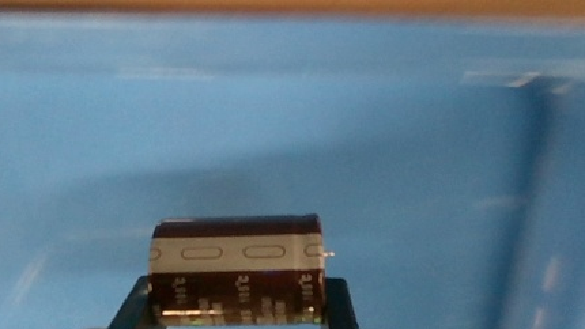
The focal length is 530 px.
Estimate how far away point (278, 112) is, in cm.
18.8
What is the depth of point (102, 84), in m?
0.183
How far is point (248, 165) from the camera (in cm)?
19.5
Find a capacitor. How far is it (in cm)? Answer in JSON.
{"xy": [237, 272], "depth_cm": 14.0}
